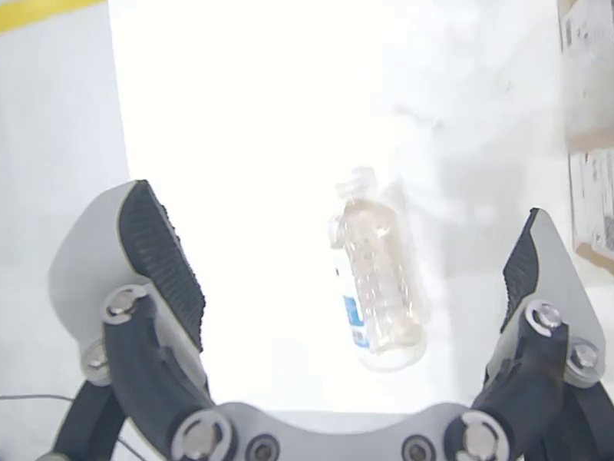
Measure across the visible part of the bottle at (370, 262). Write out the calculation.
Actual span ≈ 20.4 cm
Edges: (350, 177), (396, 369)
Span in the image = √((396 − 350)² + (369 − 177)²) = 197 px
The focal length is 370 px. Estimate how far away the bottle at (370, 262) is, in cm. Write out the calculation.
Distance from the camera = focal length × actual span ÷ span in the image = 370 × 20.4 ÷ 197 = 38.3 cm
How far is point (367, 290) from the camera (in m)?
0.37
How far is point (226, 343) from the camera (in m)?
0.41
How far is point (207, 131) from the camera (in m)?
0.39
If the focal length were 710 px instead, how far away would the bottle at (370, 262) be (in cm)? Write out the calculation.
Distance from the camera = focal length × actual span ÷ span in the image = 710 × 20.4 ÷ 197 = 73.5 cm
